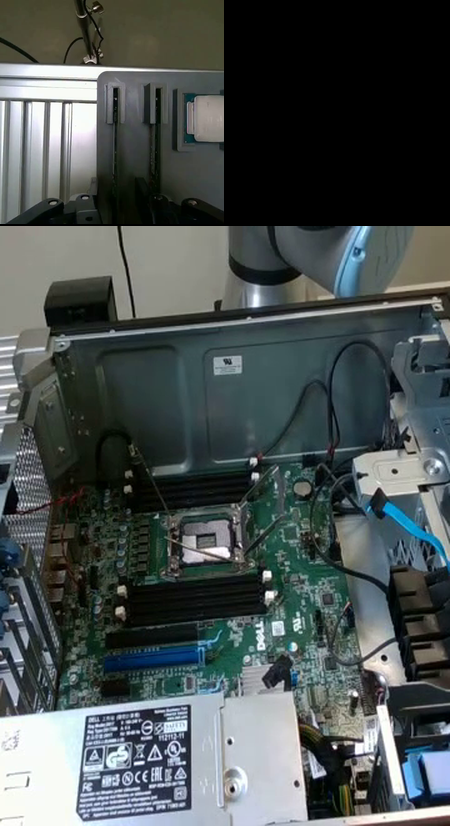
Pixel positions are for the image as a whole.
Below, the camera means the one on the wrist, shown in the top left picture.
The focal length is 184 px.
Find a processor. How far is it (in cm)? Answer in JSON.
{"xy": [211, 118], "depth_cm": 16.4}
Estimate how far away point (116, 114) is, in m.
0.159
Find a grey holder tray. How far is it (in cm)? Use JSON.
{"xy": [215, 187], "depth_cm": 17.7}
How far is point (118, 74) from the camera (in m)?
0.176
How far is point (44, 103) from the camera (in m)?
0.186
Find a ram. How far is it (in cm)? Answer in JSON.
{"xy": [155, 135], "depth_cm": 16.3}
